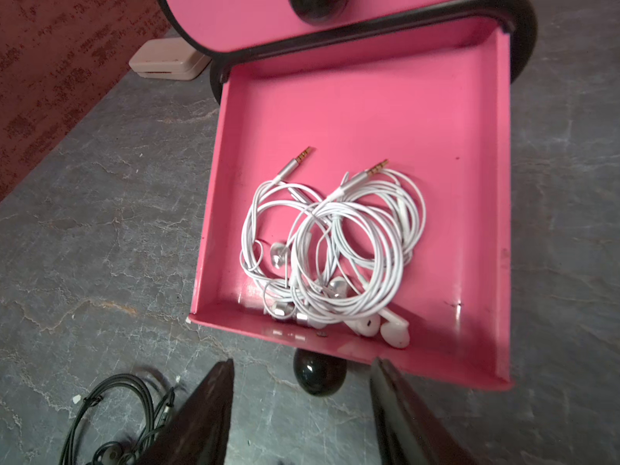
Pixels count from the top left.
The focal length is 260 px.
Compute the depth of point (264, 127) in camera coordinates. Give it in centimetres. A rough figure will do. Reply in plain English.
19 cm from the camera.
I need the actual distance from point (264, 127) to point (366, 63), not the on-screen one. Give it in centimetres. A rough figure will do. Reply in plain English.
Around 8 cm.
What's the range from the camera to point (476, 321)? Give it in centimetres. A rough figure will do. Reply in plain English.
I'd estimate 14 cm.
